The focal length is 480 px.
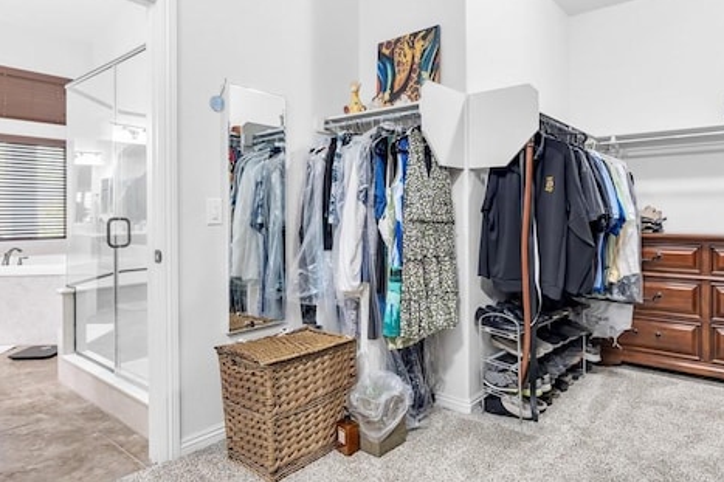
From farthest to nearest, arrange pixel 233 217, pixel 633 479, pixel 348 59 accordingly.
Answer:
pixel 348 59, pixel 233 217, pixel 633 479

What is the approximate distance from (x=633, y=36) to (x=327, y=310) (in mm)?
3101

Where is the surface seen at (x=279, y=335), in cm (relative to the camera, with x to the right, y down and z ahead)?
(-39, 46, 239)

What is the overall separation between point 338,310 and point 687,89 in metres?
2.96

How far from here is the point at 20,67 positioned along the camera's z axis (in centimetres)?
426

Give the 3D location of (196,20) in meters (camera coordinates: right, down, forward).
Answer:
(-0.74, -1.00, 2.18)

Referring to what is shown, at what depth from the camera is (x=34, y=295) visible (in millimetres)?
4068

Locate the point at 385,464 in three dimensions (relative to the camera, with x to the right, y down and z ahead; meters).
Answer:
(0.10, 0.93, 2.03)

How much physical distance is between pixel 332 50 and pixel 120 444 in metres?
2.35

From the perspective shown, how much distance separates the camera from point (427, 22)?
2.67m

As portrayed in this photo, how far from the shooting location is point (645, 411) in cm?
244

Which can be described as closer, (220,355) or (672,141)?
(220,355)

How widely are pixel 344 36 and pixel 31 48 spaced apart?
3.07 m

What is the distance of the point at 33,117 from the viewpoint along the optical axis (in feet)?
14.6

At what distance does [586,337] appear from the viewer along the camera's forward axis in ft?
10.2

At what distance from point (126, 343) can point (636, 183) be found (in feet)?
12.1

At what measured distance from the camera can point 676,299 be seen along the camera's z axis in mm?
2875

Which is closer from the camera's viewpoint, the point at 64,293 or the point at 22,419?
the point at 22,419

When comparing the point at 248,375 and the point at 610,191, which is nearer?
the point at 248,375

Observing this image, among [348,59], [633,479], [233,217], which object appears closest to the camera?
[633,479]

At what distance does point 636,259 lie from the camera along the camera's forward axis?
8.79 ft

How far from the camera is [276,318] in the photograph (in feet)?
8.38

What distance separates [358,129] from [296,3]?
0.75 meters
